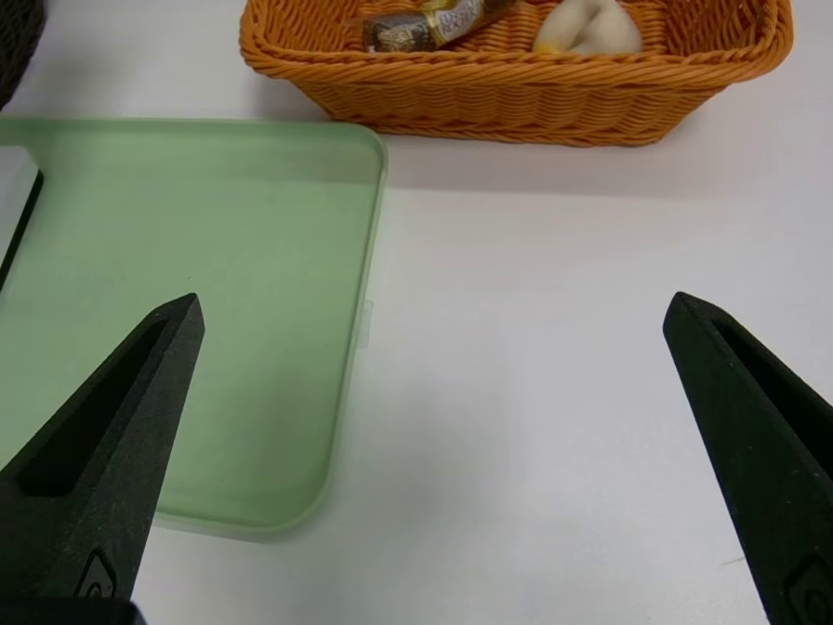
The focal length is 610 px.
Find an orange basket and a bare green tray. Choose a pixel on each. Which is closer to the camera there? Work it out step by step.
Orange basket: at (483, 89), depth ≈ 34.3 cm
Bare green tray: at (219, 210), depth ≈ 40.2 cm
Comparison: 34.3 < 40.2
Closer to the camera: orange basket
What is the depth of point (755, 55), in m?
0.297
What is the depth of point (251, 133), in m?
0.426
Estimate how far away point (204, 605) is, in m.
0.297
